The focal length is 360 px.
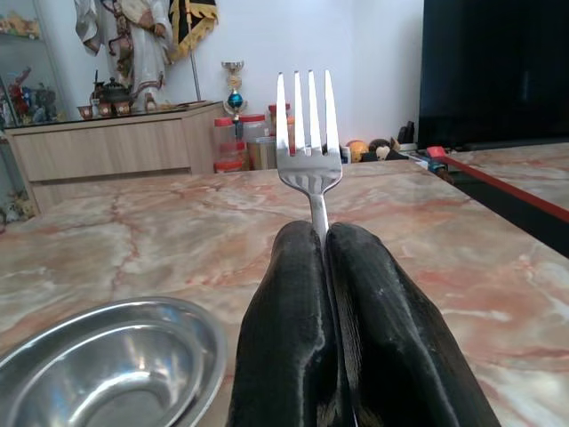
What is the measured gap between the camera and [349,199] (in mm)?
680

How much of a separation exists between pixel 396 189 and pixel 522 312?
41.2 centimetres

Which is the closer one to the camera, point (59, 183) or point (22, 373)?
point (22, 373)

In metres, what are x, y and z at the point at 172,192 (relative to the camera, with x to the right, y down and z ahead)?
(-0.255, -0.031, 0.843)

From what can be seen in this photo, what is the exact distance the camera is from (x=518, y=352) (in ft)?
0.923

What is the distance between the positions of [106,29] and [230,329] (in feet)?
4.304

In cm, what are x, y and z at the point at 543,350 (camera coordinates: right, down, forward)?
(21.0, 11.6, 28.2)

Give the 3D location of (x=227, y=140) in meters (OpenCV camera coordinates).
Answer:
(-0.203, -0.247, 1.343)

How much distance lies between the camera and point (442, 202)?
2.038 ft

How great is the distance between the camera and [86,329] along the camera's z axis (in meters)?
0.291

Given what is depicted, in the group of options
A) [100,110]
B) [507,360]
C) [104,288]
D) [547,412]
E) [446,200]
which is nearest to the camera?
[547,412]

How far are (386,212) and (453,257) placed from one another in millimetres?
176

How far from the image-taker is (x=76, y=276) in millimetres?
476

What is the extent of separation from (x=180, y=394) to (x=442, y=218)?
456mm

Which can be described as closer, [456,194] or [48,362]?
[48,362]

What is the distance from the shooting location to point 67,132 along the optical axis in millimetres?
1092

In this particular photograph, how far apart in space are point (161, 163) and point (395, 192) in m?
0.733

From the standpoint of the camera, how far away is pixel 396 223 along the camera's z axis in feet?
1.802

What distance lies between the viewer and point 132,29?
126.8cm

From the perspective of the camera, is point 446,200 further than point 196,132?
No

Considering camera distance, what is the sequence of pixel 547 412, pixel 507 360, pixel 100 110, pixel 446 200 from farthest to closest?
1. pixel 100 110
2. pixel 446 200
3. pixel 507 360
4. pixel 547 412

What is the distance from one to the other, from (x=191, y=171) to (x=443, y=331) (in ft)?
3.640

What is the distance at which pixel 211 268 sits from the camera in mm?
465
